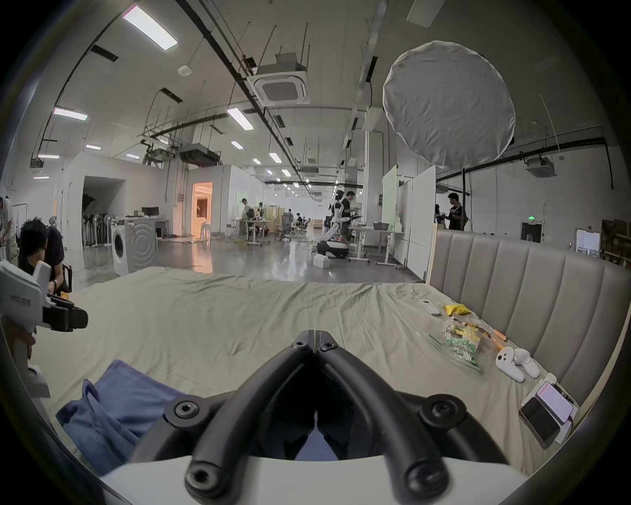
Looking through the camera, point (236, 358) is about 39.3 centimetres away.
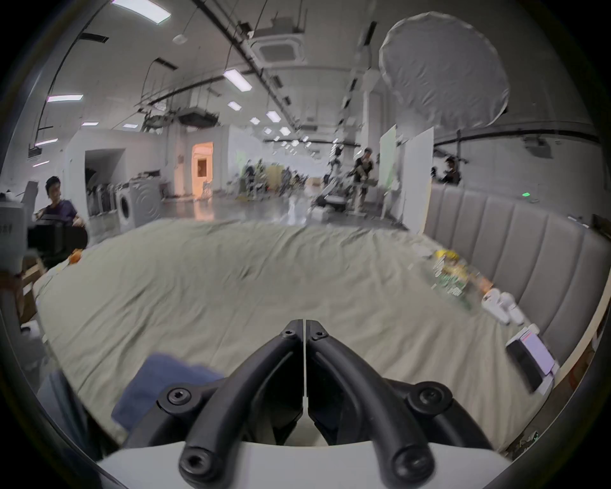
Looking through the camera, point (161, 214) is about 224.0 centimetres away.
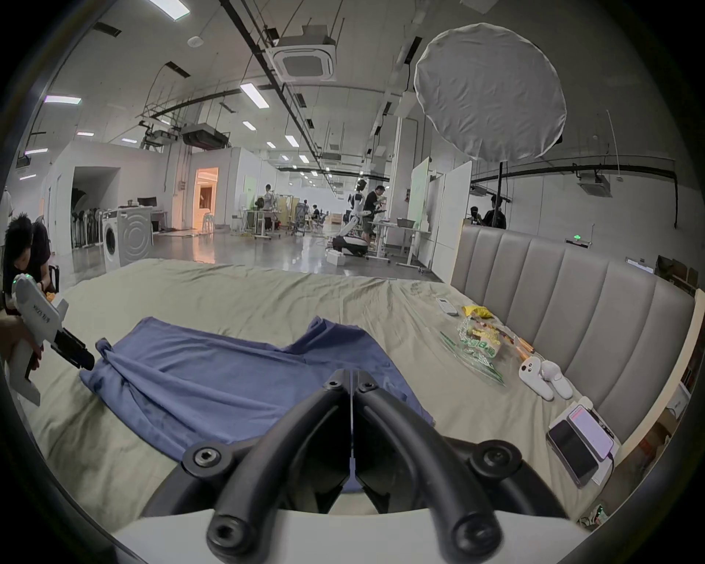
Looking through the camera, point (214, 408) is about 24.3 centimetres away.
